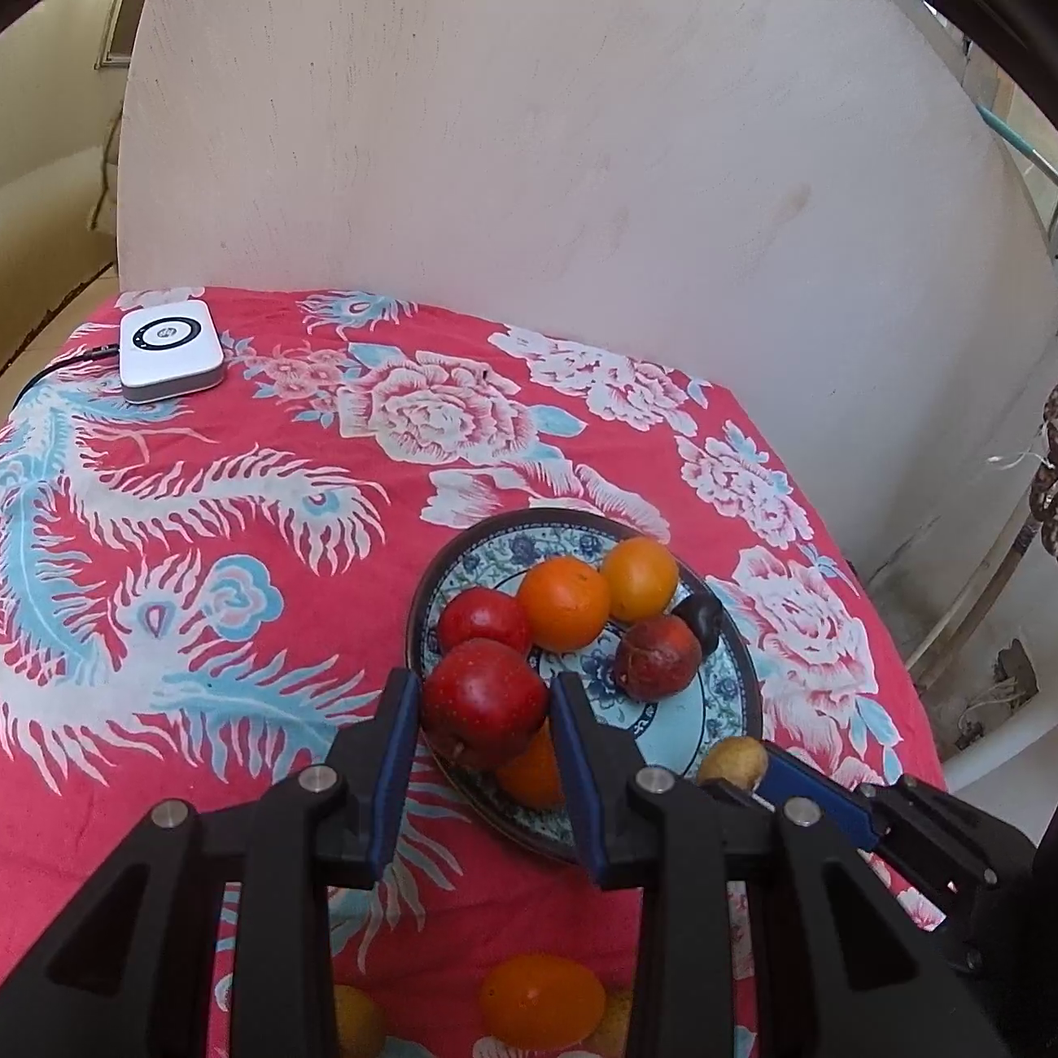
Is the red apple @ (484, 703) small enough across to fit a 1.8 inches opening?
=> yes
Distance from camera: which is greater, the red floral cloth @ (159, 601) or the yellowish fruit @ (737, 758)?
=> the red floral cloth
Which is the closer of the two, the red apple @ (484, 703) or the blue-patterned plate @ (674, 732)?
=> the red apple
